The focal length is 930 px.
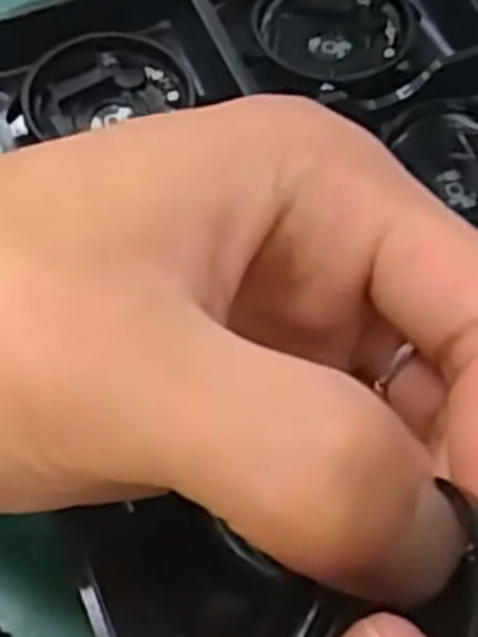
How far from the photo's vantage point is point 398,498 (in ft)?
0.334

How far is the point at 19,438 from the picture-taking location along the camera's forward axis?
0.361 feet

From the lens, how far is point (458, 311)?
0.414 ft

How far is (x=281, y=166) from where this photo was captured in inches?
5.21

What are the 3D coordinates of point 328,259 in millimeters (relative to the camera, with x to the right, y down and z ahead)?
(13, -8, 134)

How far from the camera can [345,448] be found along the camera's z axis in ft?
0.307

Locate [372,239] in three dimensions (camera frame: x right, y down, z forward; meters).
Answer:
(0.019, -0.011, 0.131)

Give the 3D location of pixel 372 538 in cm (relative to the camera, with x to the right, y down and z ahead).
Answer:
(1.5, 2.4, 10.3)

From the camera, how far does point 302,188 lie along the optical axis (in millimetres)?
133

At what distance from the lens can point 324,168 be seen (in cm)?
13.4

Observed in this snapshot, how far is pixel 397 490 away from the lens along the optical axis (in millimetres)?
101

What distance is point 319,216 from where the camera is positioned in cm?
13.2
